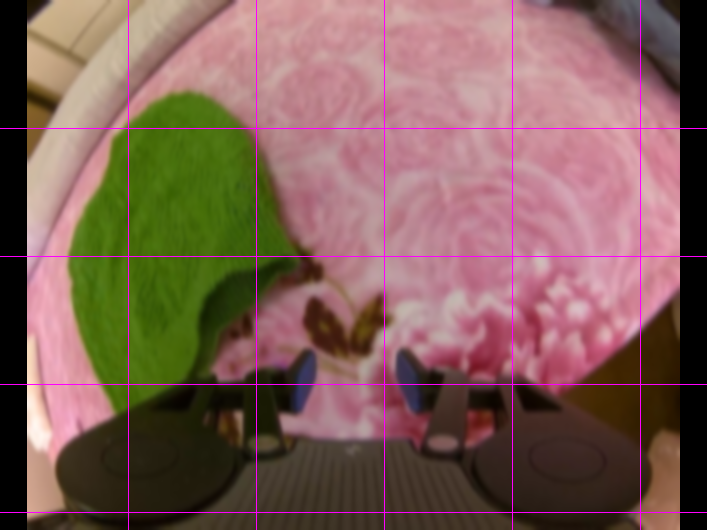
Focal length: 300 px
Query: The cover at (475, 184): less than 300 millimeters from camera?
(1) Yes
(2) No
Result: 1
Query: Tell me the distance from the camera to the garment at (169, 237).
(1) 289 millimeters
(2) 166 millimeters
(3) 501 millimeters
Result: 1
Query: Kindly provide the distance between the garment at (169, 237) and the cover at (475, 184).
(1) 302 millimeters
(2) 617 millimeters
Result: 1
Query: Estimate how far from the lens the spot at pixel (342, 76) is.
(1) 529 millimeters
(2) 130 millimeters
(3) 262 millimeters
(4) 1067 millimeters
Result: 3
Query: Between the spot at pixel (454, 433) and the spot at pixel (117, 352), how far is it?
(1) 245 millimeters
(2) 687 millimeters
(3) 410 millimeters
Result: 3
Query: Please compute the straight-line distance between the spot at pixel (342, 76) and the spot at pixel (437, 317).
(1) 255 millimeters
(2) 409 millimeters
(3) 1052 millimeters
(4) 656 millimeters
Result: 1
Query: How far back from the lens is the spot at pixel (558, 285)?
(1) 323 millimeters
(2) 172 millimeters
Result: 2
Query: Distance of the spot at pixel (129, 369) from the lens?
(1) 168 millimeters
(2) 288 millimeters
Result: 2
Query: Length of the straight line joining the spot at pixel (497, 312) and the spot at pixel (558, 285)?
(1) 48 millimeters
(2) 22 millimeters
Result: 1
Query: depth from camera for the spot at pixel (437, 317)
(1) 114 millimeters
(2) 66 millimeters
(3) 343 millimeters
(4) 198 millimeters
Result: 4
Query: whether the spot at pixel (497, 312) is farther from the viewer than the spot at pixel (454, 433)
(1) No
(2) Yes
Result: 2
